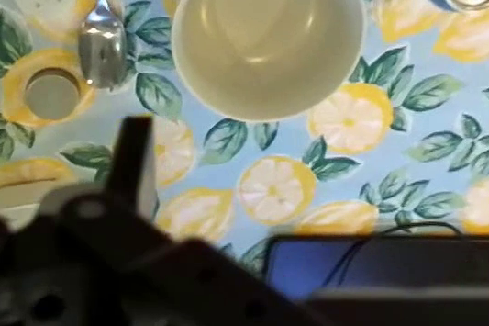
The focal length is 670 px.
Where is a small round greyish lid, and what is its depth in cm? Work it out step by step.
Pixel: (52, 95)
Opposite edges: (33, 112), (72, 74)
Apparent span = √((72 − 33)² + (112 − 74)²) = 54 px
Physical span ≈ 4.6 cm
Distance from the camera = focal length × physical span ÷ apparent span = 670 × 4.6 ÷ 54 = 57.1 cm
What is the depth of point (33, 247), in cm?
11.2
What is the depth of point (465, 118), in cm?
62.9
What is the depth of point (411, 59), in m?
0.593
